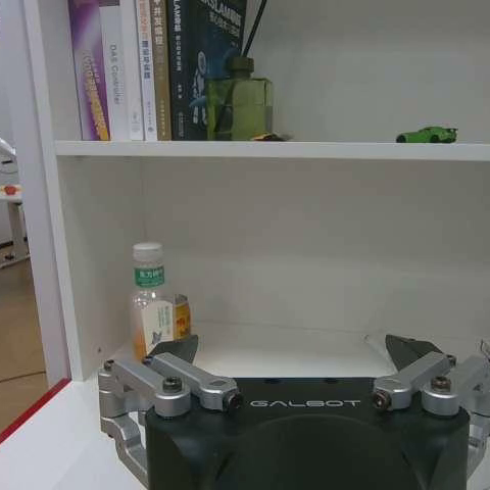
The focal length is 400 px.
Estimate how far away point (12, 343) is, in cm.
228.3
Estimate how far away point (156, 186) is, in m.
0.751
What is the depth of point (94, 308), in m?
0.611
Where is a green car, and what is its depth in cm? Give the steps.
Pixel: (426, 136)
Endpoints: (399, 133), (456, 135)
Span in the image = sqrt((456 - 399)^2 + (135 - 133)^2) = 57 px
Actual span ≈ 7.6 cm
Depth = focal length * actual span / span in the image = 400 * 7.6 / 57 = 53.3 cm
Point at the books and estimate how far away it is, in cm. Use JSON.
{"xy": [158, 66], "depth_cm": 51.6}
